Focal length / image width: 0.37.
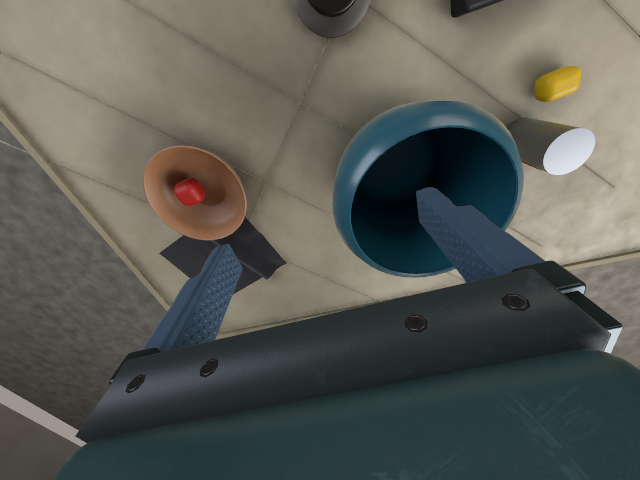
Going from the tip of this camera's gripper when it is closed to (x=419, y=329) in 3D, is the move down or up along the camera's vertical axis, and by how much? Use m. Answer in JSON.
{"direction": "down", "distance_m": 0.024}

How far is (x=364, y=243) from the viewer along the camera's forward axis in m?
0.373

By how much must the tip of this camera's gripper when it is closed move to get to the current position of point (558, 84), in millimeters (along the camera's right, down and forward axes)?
(309, -198, 183)

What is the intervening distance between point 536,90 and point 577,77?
0.133 feet

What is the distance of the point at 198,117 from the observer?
39.4 cm

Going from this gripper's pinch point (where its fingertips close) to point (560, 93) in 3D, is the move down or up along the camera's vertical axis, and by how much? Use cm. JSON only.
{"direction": "up", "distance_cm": 19.0}

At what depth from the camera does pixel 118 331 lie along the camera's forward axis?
5.847 feet

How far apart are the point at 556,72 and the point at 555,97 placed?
0.099 feet

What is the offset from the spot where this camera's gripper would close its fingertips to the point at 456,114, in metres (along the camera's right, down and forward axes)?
(0.122, -0.109, 0.080)

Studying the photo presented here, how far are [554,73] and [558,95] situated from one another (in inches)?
1.11

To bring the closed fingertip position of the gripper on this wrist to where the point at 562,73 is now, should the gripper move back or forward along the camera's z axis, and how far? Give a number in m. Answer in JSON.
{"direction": "forward", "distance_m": 0.180}

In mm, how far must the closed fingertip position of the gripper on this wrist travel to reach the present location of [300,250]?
372

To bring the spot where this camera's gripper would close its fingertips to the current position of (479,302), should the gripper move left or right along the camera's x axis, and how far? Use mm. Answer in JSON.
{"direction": "right", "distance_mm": 33}

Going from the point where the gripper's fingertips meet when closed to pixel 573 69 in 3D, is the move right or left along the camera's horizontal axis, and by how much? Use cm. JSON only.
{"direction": "right", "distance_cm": 32.3}

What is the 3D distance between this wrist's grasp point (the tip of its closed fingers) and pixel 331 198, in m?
0.317

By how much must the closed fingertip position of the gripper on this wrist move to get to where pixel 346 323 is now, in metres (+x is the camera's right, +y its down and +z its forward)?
(0.005, 0.025, -0.090)

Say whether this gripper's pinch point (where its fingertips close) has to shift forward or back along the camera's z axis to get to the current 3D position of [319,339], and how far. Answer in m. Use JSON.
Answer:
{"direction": "back", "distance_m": 0.092}

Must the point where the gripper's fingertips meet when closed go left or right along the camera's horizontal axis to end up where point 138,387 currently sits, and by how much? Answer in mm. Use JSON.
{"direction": "left", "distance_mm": 47}

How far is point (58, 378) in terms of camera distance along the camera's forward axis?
2112mm

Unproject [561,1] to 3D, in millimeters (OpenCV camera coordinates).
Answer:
(297, -294, 318)
